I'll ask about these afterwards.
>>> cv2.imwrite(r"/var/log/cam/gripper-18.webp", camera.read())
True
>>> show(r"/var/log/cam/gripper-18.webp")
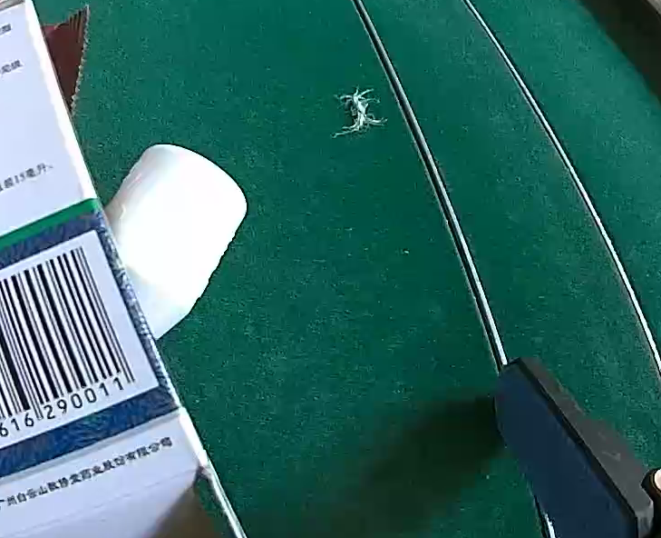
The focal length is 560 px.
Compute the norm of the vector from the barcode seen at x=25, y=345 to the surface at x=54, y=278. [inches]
Approximately 0.4 inches.
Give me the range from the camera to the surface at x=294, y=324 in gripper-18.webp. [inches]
Estimated at 4.9 inches.
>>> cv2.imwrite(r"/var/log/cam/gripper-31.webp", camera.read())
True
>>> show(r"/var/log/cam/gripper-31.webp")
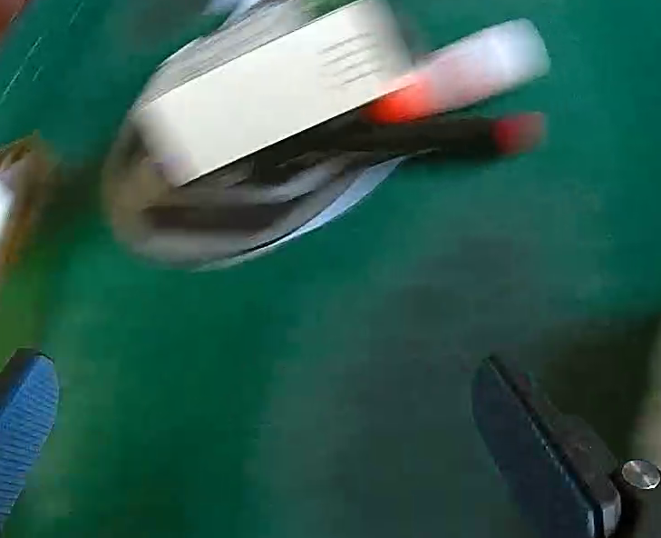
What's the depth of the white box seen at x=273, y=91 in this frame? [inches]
7.9 inches.
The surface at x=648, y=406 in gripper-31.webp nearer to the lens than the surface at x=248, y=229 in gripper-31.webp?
Yes
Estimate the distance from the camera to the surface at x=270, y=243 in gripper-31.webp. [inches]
It's 9.4 inches away.
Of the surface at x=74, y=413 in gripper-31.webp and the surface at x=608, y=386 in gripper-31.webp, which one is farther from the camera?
The surface at x=74, y=413 in gripper-31.webp is further.
